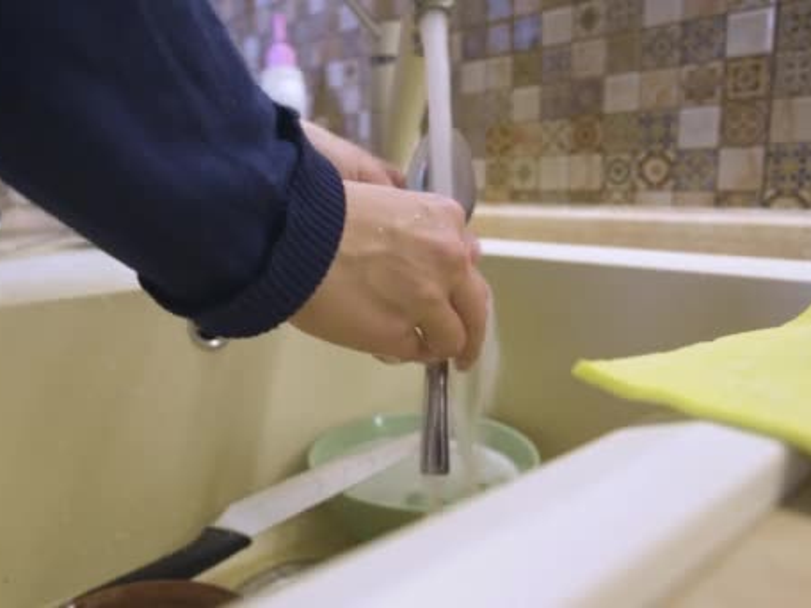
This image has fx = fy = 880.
Compute the depth of the dark utensil handle in camera coordinates. Roughly is fine. Say it as you would aloud. Fifty-three centimetres
Depth of the soap dispenser bottle from the viewer? Roughly is fine. Say it as you would aloud. Eighty-eight centimetres
